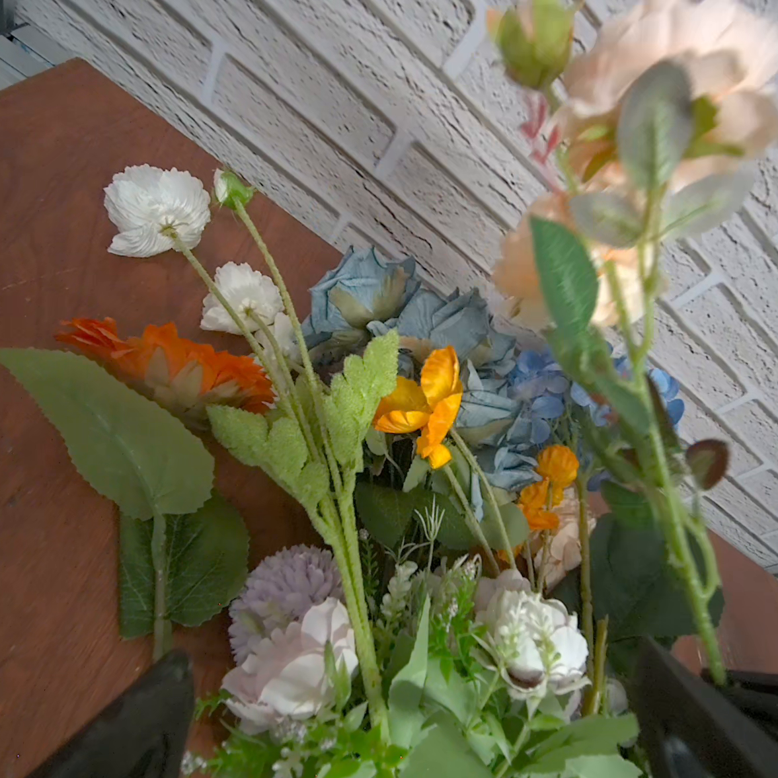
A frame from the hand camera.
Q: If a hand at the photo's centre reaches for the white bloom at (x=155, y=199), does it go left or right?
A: Left
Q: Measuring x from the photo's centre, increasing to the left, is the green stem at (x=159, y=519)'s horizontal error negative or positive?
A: Positive
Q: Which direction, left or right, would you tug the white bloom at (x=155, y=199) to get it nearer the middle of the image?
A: Right
